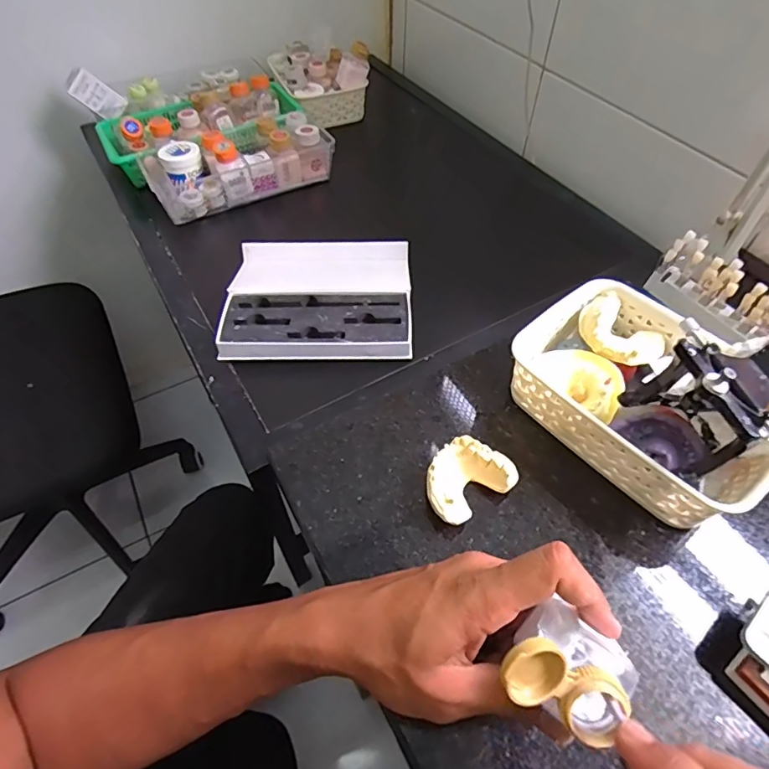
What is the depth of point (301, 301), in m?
0.588
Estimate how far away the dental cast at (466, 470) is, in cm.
38.0
